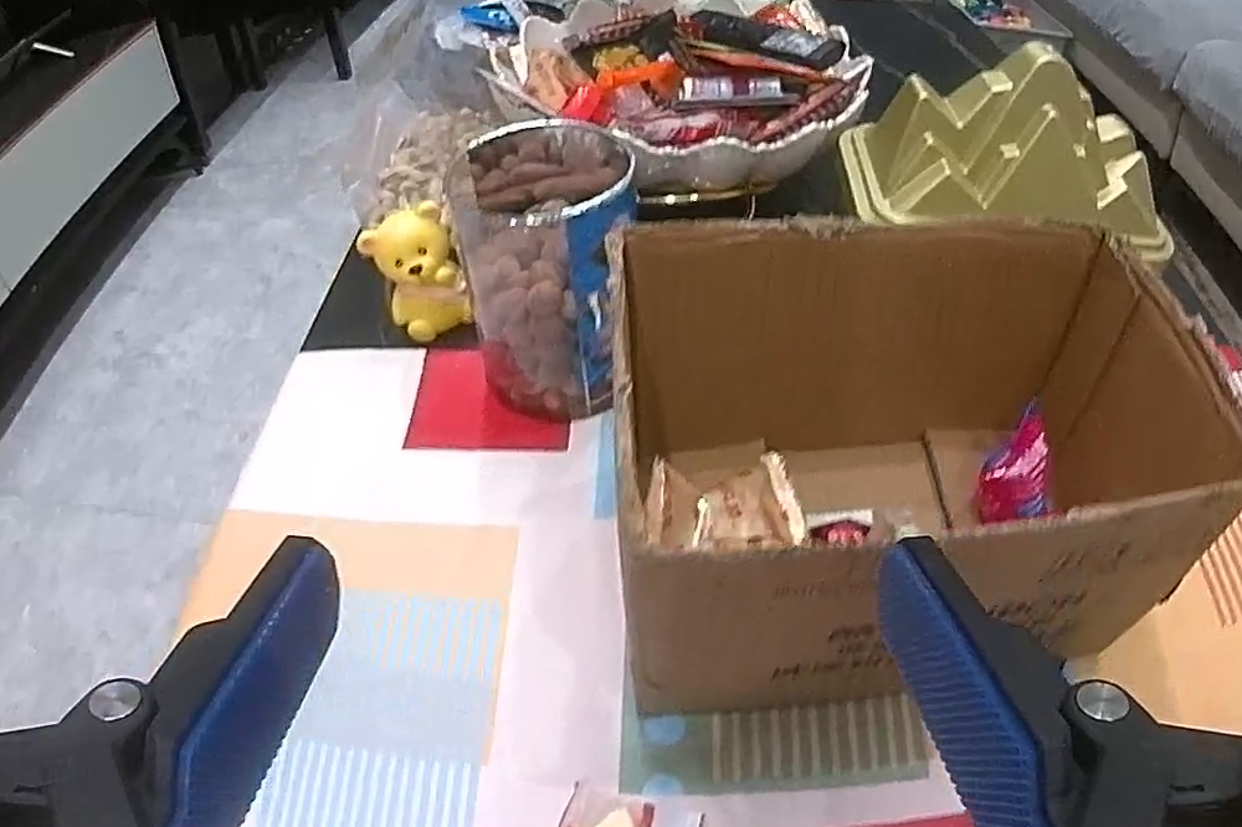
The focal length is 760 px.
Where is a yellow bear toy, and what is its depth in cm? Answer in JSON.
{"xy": [412, 242], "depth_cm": 45.7}
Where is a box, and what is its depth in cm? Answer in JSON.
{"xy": [867, 354], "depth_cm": 34.7}
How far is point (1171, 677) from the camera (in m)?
0.276
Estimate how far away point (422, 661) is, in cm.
32.8
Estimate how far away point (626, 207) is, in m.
0.367
